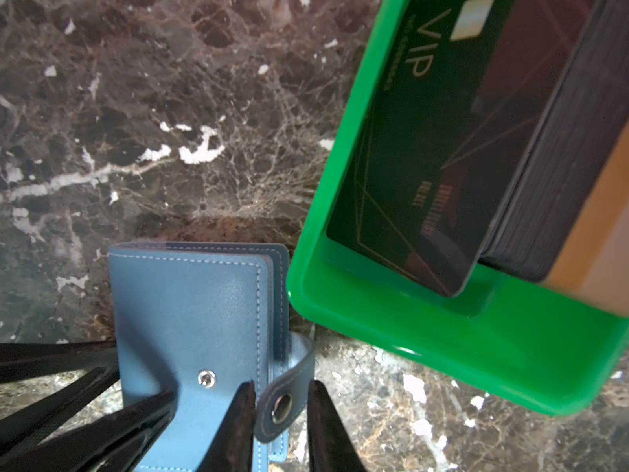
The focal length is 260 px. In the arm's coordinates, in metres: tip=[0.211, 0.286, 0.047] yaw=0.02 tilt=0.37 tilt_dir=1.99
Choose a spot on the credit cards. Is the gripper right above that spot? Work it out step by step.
Credit cards: pixel (542, 156)
Going straight down, the gripper lands at: (276, 396)
Error right in the picture ≈ 0.072 m
Error up in the picture ≈ 0.075 m
Picture right, in the arm's axes = (cos(yaw), sin(yaw)) = (cos(0.02), sin(0.02)) = (1.000, 0.020)
Picture up, in the arm's axes = (-sin(yaw), cos(yaw)) = (-0.020, 1.000)
Move = error right * picture right + error up * picture up = 0.072 * (1.000, 0.020) + 0.075 * (-0.020, 1.000) = (0.070, 0.076) m
Goal = tip + move = (0.211, 0.286) + (0.070, 0.076) = (0.281, 0.362) m
Length of the move = sqrt(0.070^2 + 0.076^2) = 0.103 m
Lined up (within 0.02 m)? 0.103 >= 0.02, so no
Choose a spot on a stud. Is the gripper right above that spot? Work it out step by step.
Stud: pixel (206, 378)
Going straight down, the gripper lands at: (276, 396)
Error right in the picture ≈ -0.032 m
Error up in the picture ≈ -0.004 m
Picture right, in the arm's axes = (cos(yaw), sin(yaw)) = (cos(0.02), sin(0.02)) = (1.000, 0.020)
Picture up, in the arm's axes = (-sin(yaw), cos(yaw)) = (-0.020, 1.000)
Move = error right * picture right + error up * picture up = -0.032 * (1.000, 0.020) + (-0.004) * (-0.020, 1.000) = (-0.032, -0.005) m
Goal = tip + move = (0.211, 0.286) + (-0.032, -0.005) = (0.179, 0.281) m
Length of the move = sqrt((-0.032)^2 + (-0.005)^2) = 0.032 m
Lined up (within 0.02 m)? 0.032 >= 0.02, so no
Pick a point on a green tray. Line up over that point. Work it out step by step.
Green tray: pixel (436, 351)
Going straight down, the gripper lands at: (276, 396)
Error right in the picture ≈ 0.050 m
Error up in the picture ≈ 0.021 m
Picture right, in the arm's axes = (cos(yaw), sin(yaw)) = (cos(0.02), sin(0.02)) = (1.000, 0.020)
Picture up, in the arm's axes = (-sin(yaw), cos(yaw)) = (-0.020, 1.000)
Move = error right * picture right + error up * picture up = 0.050 * (1.000, 0.020) + 0.021 * (-0.020, 1.000) = (0.050, 0.022) m
Goal = tip + move = (0.211, 0.286) + (0.050, 0.022) = (0.261, 0.308) m
Length of the move = sqrt(0.050^2 + 0.022^2) = 0.055 m
Lined up to begin with (within 0.02 m)? 0.055 >= 0.02, so no
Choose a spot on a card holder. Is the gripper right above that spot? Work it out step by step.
Card holder: pixel (190, 311)
Going straight down, the gripper lands at: (276, 396)
Error right in the picture ≈ -0.038 m
Error up in the picture ≈ 0.024 m
Picture right, in the arm's axes = (cos(yaw), sin(yaw)) = (cos(0.02), sin(0.02)) = (1.000, 0.020)
Picture up, in the arm's axes = (-sin(yaw), cos(yaw)) = (-0.020, 1.000)
Move = error right * picture right + error up * picture up = -0.038 * (1.000, 0.020) + 0.024 * (-0.020, 1.000) = (-0.038, 0.023) m
Goal = tip + move = (0.211, 0.286) + (-0.038, 0.023) = (0.173, 0.309) m
Length of the move = sqrt((-0.038)^2 + 0.023^2) = 0.044 m
Lined up (within 0.02 m)? 0.044 >= 0.02, so no
